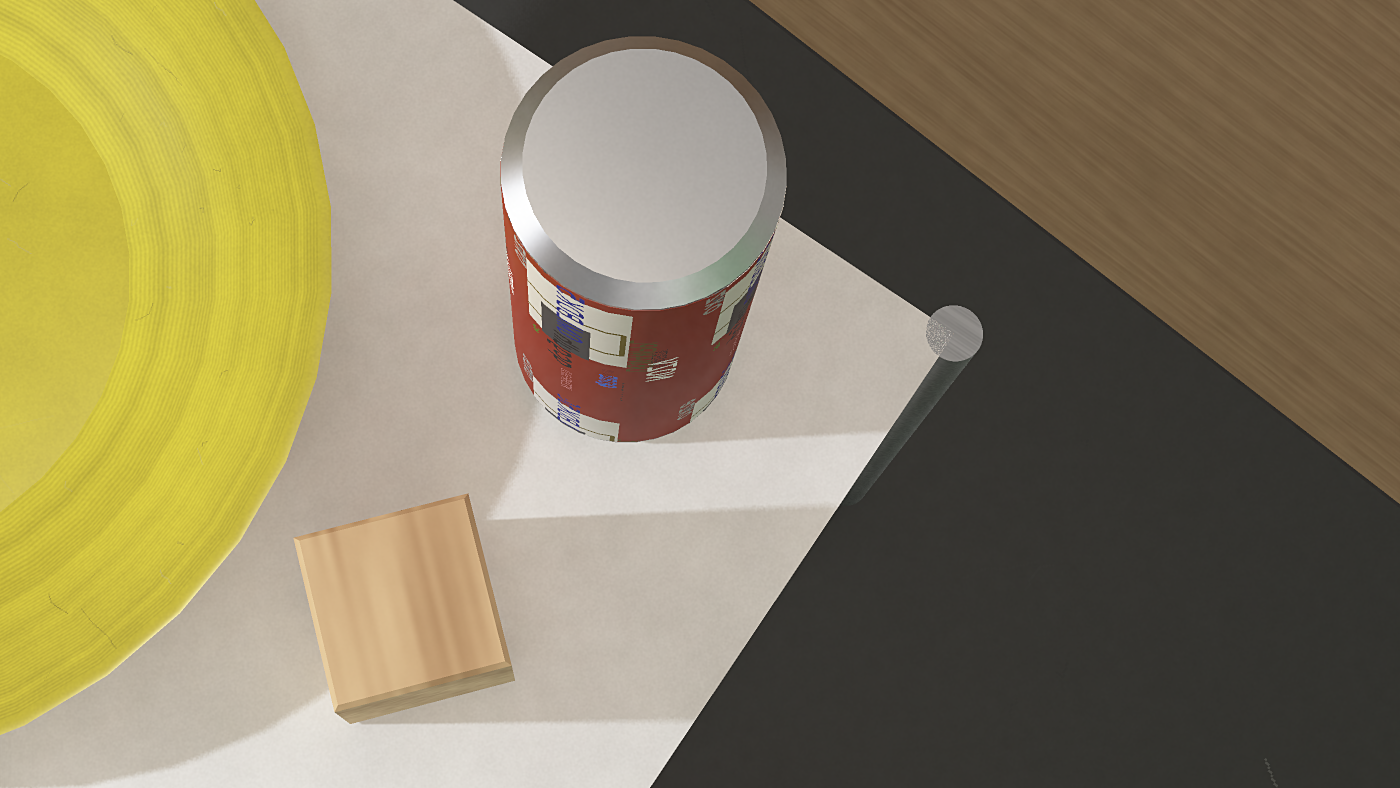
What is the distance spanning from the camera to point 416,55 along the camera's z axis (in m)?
0.550

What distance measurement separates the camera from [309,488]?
1.725 ft

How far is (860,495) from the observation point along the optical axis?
28.83 inches

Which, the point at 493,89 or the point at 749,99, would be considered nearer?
the point at 749,99

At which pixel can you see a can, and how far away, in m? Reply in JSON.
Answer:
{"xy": [636, 231], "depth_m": 0.405}

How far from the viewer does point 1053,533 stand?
0.752 m

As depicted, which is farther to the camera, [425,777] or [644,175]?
[425,777]

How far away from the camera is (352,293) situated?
536mm

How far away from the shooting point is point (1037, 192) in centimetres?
169.9

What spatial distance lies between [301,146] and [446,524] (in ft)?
0.326

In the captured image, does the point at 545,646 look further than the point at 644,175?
Yes

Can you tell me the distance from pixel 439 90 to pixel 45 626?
16.0 cm

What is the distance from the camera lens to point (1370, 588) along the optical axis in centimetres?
75.4

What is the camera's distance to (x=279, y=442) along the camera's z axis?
1.650ft

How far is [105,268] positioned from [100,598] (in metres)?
0.082

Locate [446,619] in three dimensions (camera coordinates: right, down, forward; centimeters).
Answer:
(-5.5, 4.9, 48.2)

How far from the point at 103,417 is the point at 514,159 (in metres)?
0.162

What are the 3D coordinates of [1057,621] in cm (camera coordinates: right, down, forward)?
(12.0, 7.6, 74.6)
